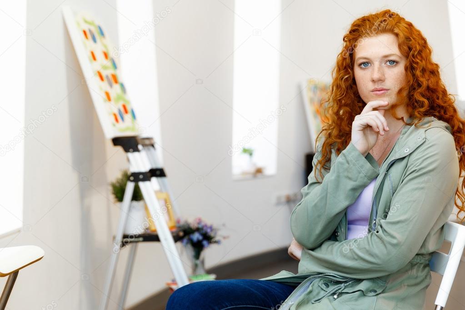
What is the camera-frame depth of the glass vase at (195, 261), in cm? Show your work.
Edges: (190, 244), (198, 274)
Real span parallel to the image plane ≈ 19.2 cm
Span in the image = √((198 − 190)² + (274 − 244)²) = 31 px
Focal length ≈ 500 px
Distance = focal length × real span / span in the image = 500 × 19.2 / 31 = 309.7 cm
